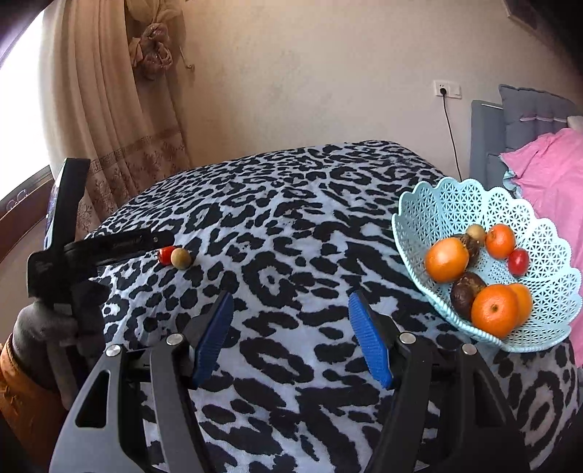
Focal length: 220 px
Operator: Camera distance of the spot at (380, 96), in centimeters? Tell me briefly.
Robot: The spot at (380, 96) is at a depth of 90.2 cm.
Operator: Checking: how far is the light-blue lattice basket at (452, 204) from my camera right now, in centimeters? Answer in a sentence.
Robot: From the viewpoint of this photo, the light-blue lattice basket at (452, 204) is 21.1 cm away.
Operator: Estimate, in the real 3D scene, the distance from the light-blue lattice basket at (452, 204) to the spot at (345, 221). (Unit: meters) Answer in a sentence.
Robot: Measured point to point, the light-blue lattice basket at (452, 204) and the spot at (345, 221) are 0.137 m apart.
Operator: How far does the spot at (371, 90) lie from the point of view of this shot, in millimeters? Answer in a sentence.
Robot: The camera sees the spot at (371, 90) at a depth of 894 mm.
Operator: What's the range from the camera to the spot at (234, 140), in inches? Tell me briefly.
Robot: The depth of the spot at (234, 140) is 45.8 in.
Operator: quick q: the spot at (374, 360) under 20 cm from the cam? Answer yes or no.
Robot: yes
